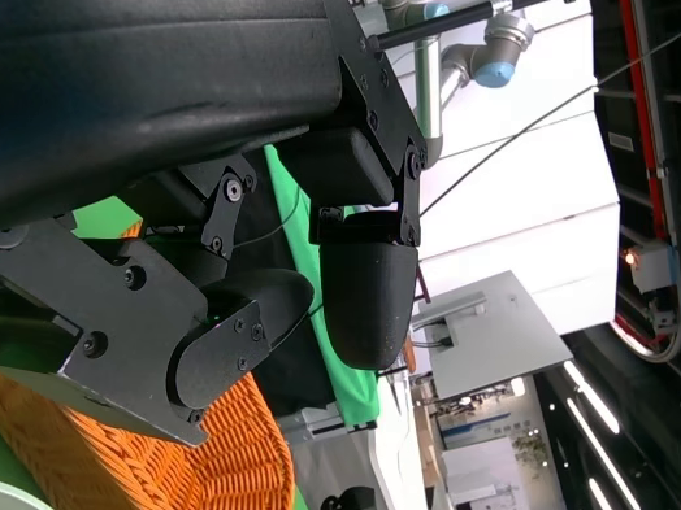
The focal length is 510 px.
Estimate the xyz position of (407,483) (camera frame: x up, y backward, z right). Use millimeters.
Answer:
(-595, -1325, 175)

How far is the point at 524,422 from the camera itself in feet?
15.499

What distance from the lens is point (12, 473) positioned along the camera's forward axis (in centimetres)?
30.3

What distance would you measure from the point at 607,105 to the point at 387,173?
4639 mm

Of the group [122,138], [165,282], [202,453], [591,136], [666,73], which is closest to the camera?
[122,138]

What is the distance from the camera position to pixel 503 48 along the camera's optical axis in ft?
4.902

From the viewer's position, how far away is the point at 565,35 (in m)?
1.725

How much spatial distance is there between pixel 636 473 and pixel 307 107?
599.3 cm

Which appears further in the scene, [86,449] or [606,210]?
[606,210]

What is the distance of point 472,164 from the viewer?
6.464 feet

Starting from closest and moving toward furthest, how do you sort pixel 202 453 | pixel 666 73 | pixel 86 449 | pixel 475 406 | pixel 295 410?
1. pixel 86 449
2. pixel 202 453
3. pixel 295 410
4. pixel 666 73
5. pixel 475 406

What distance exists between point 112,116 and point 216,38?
0.067 feet

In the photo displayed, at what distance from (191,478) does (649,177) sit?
13.318ft

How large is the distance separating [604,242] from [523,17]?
981mm

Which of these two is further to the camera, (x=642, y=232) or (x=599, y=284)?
(x=642, y=232)

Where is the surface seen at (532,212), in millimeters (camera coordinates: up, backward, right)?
(168, -1965, 749)

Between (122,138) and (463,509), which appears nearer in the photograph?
(122,138)

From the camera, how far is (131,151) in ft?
0.207

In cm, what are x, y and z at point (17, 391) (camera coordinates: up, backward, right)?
(-7.5, -28.3, -17.8)

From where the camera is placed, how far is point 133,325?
0.089 meters

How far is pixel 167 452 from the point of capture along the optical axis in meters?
0.436

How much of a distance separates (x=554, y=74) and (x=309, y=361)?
57.60 inches

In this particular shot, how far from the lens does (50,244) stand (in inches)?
2.91
